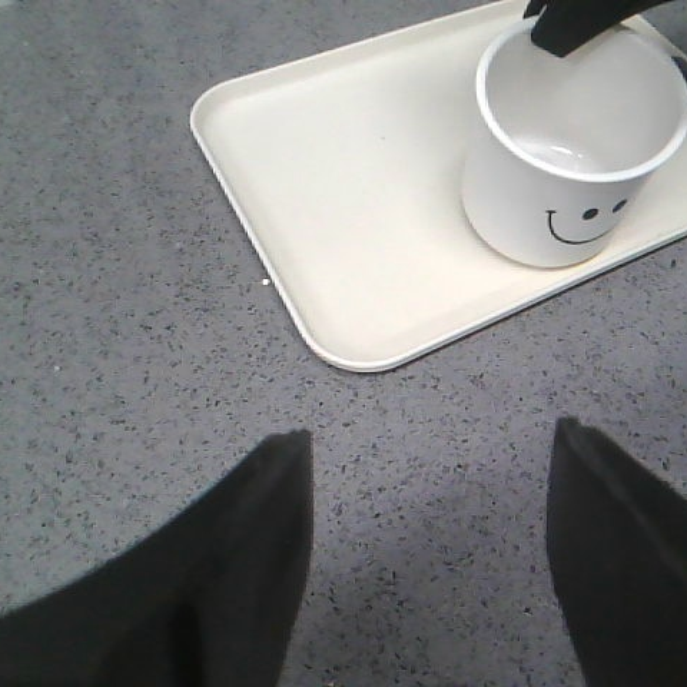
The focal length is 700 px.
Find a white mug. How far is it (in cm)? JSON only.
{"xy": [576, 129], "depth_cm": 37.7}
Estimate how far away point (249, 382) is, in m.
0.323
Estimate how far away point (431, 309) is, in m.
0.349
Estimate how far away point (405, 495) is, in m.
0.296
